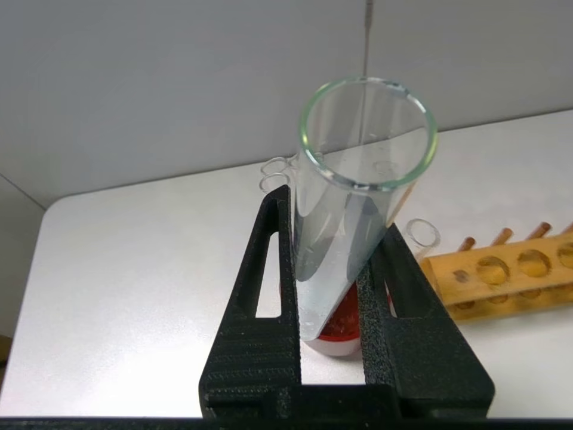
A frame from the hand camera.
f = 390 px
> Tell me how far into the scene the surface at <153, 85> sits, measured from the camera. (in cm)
About 35.1 cm.
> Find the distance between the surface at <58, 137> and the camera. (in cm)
About 39.3 cm.
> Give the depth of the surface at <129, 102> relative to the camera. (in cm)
About 36.5 cm.
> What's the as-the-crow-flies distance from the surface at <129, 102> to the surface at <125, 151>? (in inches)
About 2.9 in.
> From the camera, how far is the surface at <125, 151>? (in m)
About 0.423 m.
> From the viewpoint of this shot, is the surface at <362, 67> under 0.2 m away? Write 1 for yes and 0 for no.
0
